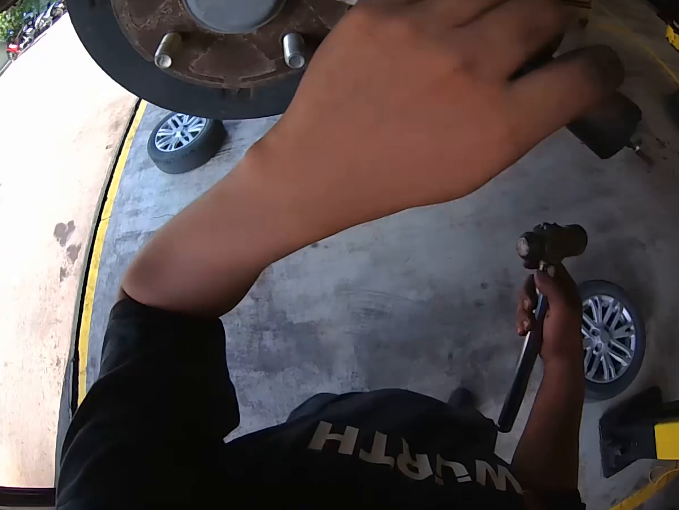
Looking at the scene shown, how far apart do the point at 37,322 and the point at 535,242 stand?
266.1 cm

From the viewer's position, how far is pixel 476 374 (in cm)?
139.9

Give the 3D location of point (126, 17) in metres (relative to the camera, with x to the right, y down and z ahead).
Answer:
(-0.117, -0.125, 0.127)

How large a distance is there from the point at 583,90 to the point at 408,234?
1.556m

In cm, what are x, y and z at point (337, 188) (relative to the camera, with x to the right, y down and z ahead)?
(-0.1, -2.6, 13.6)

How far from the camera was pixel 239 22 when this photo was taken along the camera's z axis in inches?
5.40

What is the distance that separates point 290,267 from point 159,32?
60.71 inches

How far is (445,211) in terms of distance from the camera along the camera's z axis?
5.207 ft

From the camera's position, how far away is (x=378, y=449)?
268 mm

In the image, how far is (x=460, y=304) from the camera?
153.4 centimetres

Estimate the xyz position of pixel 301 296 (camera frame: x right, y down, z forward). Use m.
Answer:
(-0.180, 0.200, 1.640)

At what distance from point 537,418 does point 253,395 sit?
1308 millimetres

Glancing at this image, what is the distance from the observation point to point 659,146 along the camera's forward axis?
184.5cm

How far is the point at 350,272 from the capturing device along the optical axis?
1.659 meters

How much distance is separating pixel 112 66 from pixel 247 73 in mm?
93

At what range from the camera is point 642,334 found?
113.8cm

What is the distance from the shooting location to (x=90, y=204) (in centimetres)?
207.3
